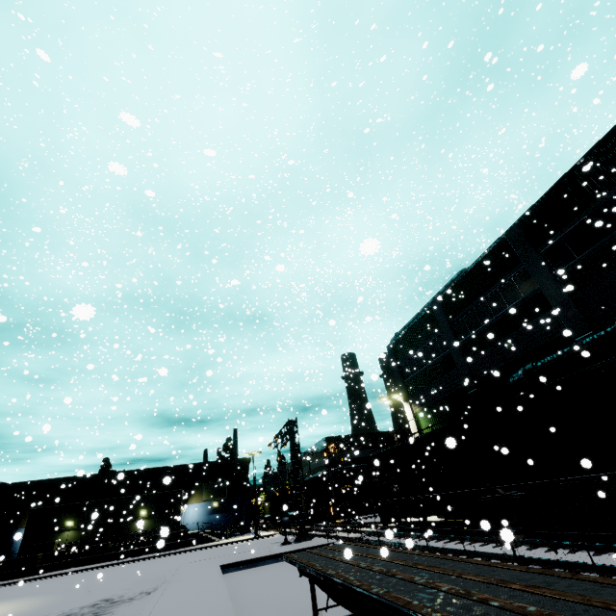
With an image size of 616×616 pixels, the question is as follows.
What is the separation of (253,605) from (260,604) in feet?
0.82

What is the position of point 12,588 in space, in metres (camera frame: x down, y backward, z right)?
(24.25, -26.62, -25.50)

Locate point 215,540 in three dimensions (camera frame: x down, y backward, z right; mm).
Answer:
(29362, -38906, -11733)

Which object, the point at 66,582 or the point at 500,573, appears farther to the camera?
the point at 66,582

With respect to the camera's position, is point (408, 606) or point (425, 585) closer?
point (408, 606)

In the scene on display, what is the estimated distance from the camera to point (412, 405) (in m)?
28.0

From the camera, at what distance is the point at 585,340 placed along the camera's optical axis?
1389 cm

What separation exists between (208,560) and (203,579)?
28.5 feet

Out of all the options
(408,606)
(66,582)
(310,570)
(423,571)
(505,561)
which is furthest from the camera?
(66,582)

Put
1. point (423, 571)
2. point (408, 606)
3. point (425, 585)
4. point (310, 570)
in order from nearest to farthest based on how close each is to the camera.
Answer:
point (408, 606), point (425, 585), point (423, 571), point (310, 570)

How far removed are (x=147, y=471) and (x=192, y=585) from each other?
42293 millimetres

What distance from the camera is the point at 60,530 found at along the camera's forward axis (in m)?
37.0

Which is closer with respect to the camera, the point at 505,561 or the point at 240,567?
the point at 505,561

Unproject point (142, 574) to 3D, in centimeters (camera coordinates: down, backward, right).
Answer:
(1932, -2236, -1198)

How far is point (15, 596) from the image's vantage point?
70.8 ft

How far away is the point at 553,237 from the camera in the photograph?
55.1 feet

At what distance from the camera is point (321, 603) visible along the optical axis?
10.0 metres

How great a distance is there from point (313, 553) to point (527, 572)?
6.13 metres

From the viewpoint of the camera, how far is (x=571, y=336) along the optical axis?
15.8 m

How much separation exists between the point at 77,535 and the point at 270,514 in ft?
115

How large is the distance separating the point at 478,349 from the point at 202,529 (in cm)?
4897

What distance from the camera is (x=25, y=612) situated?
1525cm

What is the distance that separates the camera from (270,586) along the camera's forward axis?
13.4 m
